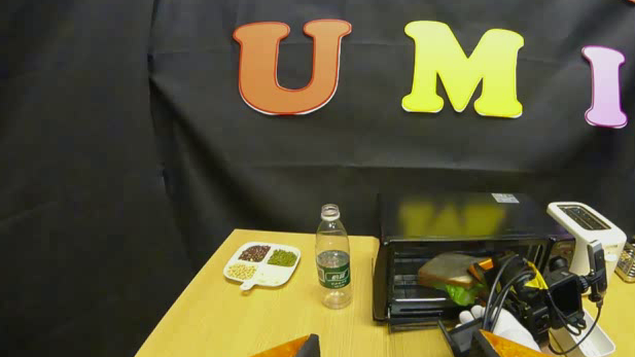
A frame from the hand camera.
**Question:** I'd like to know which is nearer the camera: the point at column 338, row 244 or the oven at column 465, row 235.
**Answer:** the oven at column 465, row 235

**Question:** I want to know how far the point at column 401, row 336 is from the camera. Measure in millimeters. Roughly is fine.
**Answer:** approx. 461 mm

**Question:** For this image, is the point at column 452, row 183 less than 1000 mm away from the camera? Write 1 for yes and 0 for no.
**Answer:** 1

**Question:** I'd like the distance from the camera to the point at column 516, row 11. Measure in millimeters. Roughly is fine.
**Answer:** approx. 663 mm

